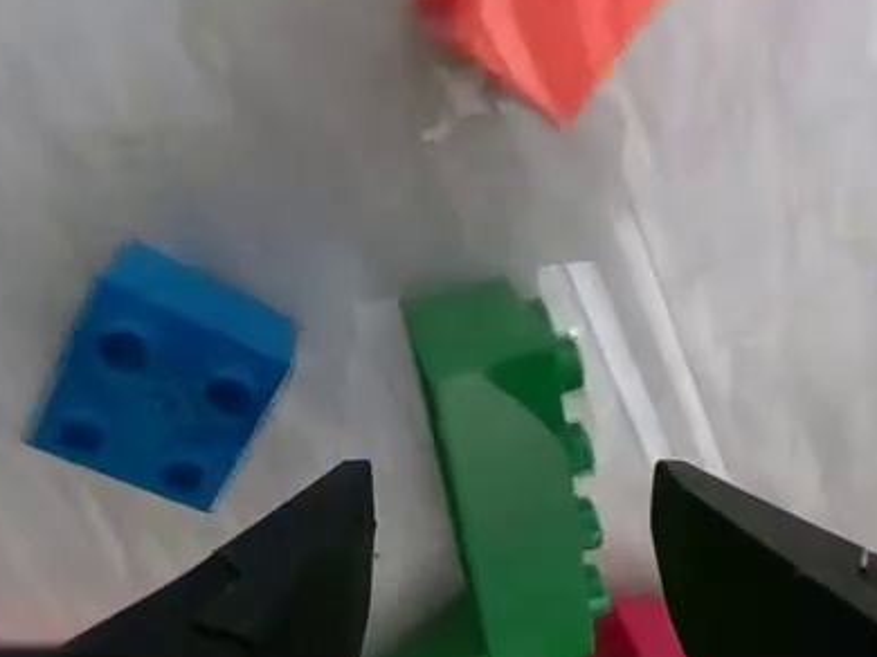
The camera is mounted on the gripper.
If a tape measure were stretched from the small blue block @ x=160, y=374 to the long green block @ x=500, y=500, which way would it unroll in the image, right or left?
right
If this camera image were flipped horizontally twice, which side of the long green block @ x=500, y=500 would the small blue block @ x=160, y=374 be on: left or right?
left
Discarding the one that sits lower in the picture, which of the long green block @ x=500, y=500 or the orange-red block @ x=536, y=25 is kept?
the orange-red block
